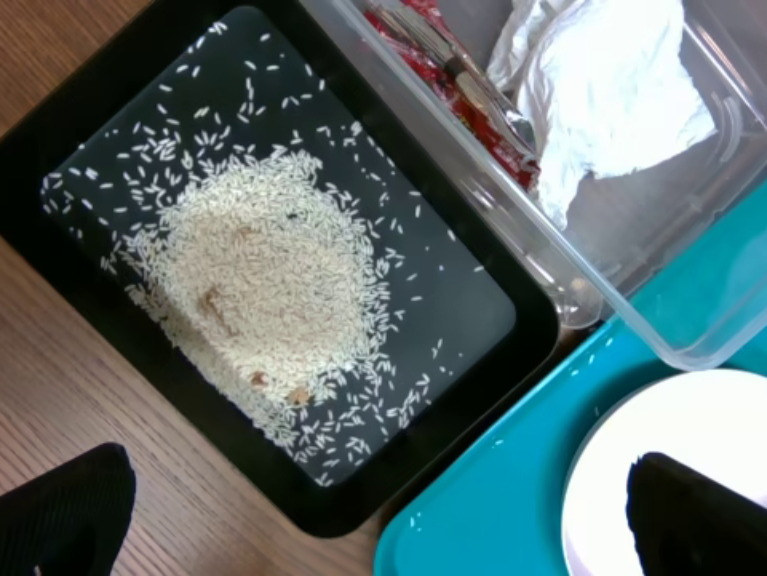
the black tray seen at (71, 117) z-depth (inches) ... 10.7
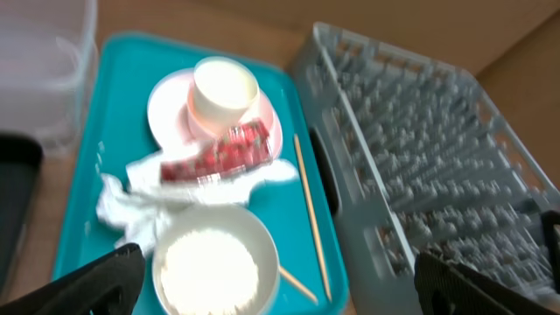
the black tray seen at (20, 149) z-depth (inches) ... 10.4
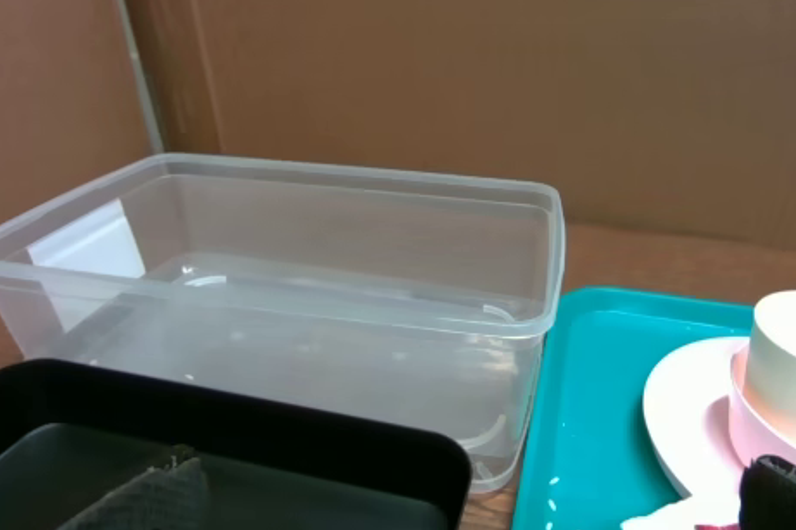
the black tray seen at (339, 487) z-depth (inches) ... 11.6
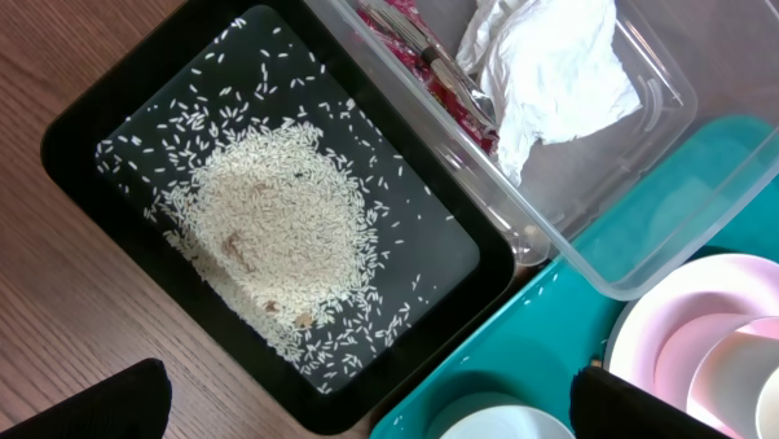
the black tray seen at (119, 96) z-depth (inches) ... 10.8
